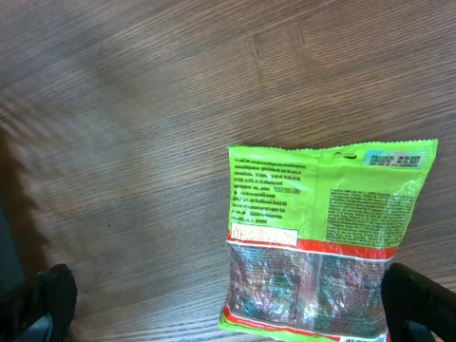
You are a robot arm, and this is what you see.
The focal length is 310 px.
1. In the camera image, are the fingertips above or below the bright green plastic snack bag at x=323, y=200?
below
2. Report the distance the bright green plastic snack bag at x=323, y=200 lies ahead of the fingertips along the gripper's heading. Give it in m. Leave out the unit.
0.118
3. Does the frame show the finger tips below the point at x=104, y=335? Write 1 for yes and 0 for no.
0
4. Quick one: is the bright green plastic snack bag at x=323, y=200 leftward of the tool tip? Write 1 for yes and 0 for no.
0
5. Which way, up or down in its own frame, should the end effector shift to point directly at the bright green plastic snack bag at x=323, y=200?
down
